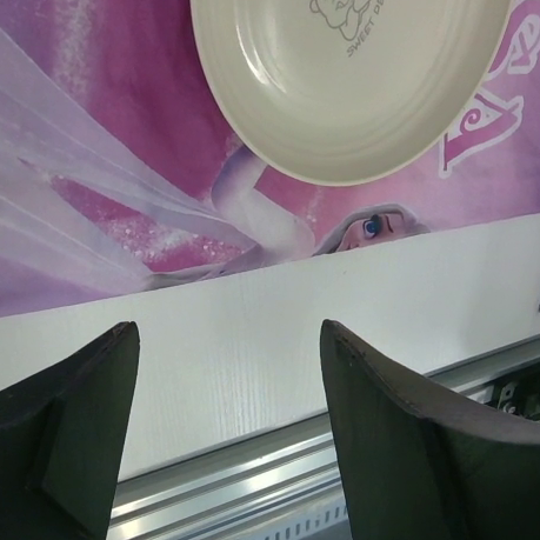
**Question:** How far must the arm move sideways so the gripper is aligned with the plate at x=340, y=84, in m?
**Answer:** right: 0.066

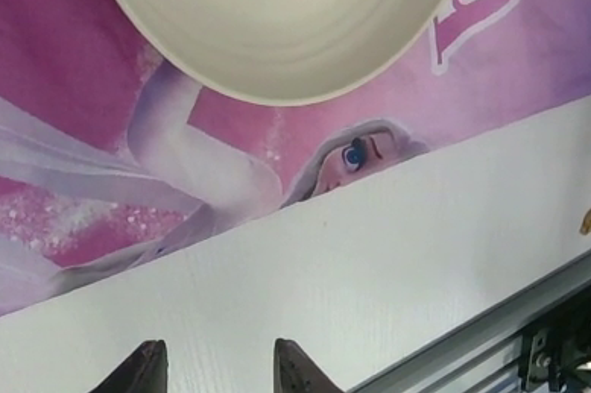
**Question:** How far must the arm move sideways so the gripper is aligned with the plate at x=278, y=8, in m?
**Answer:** right: 0.024

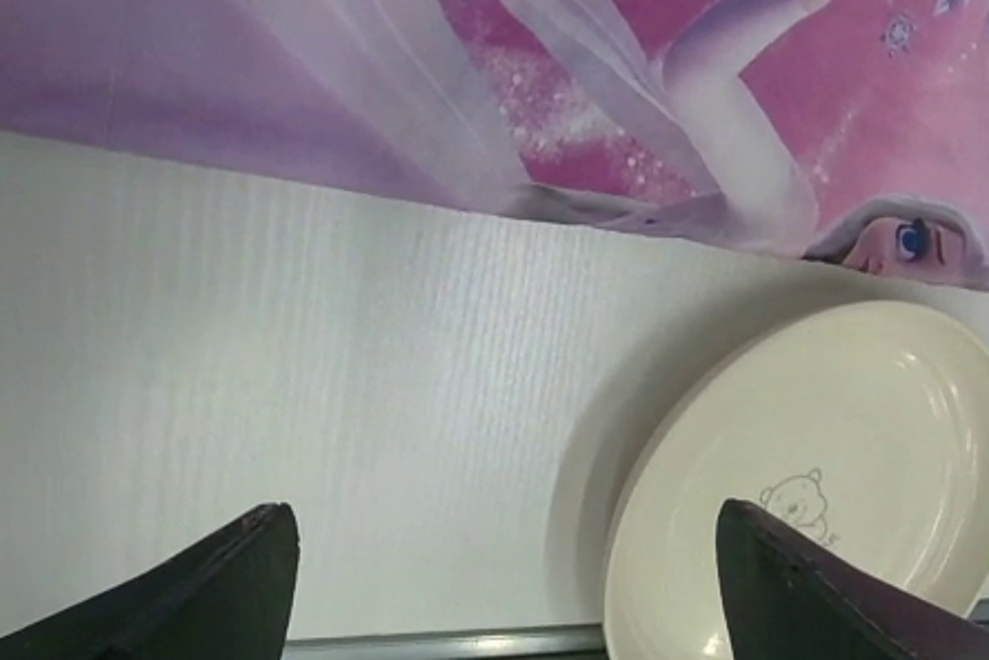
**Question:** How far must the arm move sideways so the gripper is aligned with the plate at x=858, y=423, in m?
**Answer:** right: 0.147

